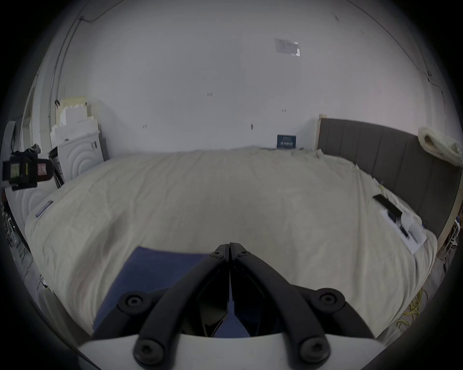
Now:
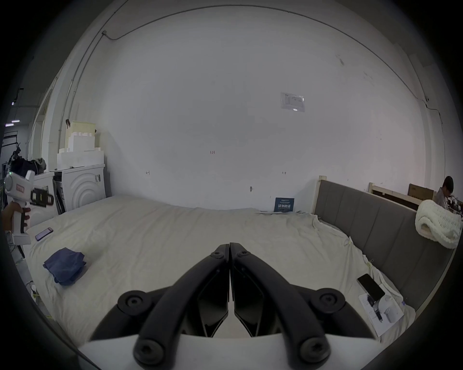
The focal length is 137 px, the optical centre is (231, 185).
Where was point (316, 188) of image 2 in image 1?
[317, 127]
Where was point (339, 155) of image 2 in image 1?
[337, 98]
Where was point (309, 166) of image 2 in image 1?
[308, 105]
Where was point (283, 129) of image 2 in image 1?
[280, 69]
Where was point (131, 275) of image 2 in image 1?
[133, 205]
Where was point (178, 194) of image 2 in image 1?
[178, 140]
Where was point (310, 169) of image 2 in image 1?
[310, 108]
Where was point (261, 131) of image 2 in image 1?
[257, 71]
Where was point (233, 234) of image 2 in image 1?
[239, 161]
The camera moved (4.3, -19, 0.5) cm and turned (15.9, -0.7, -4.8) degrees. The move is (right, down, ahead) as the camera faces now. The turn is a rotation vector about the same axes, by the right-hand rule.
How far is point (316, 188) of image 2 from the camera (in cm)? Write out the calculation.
In image 1: (317, 127)
Lens distortion: too large to triangulate
Estimated depth ≈ 106.6 cm
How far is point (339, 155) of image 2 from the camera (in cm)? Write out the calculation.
In image 1: (337, 98)
Lens distortion: too large to triangulate
Estimated depth ≈ 103.5 cm
